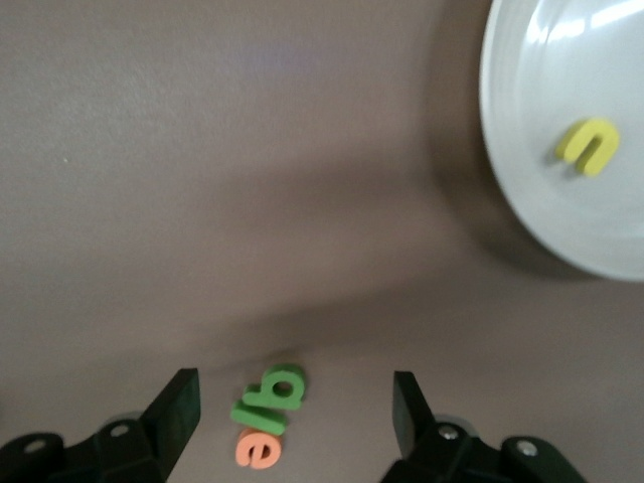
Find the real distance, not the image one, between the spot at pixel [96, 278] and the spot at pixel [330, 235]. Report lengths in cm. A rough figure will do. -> 12 cm
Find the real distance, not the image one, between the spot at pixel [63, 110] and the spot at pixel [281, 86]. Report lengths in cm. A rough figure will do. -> 10 cm
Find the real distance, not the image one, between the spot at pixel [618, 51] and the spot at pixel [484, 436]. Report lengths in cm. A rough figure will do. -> 22 cm
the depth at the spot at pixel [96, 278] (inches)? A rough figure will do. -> 8 in
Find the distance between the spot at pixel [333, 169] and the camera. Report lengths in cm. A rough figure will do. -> 19 cm
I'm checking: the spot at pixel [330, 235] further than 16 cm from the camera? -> Yep
